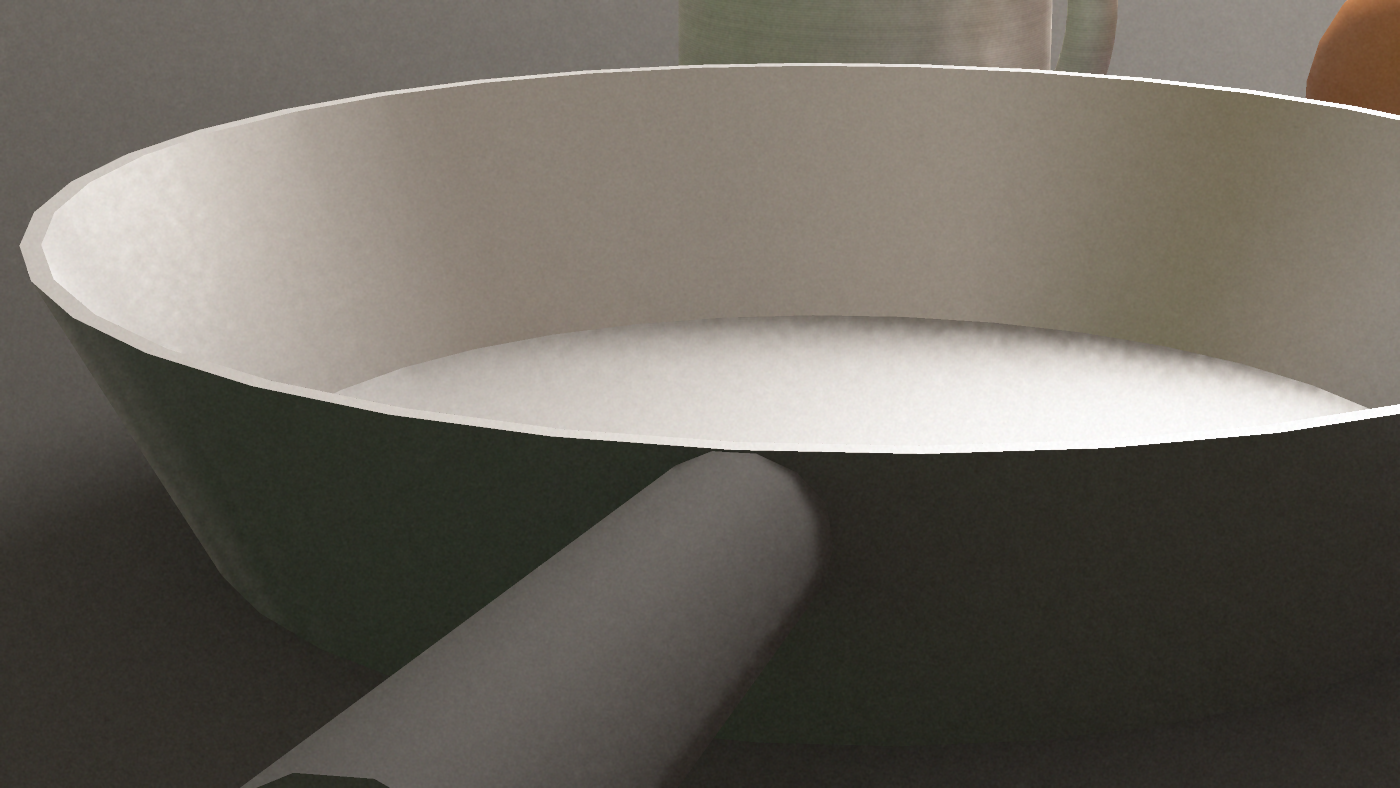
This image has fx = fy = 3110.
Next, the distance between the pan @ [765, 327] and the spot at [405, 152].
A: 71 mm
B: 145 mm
A
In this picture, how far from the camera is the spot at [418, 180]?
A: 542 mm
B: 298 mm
A
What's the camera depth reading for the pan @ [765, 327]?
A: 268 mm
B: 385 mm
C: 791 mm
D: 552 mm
D
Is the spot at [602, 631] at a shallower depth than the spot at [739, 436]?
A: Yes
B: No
A
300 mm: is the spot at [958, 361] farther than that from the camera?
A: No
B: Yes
B
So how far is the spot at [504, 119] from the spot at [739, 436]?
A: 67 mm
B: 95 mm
B
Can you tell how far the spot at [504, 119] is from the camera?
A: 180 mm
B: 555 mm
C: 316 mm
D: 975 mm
B
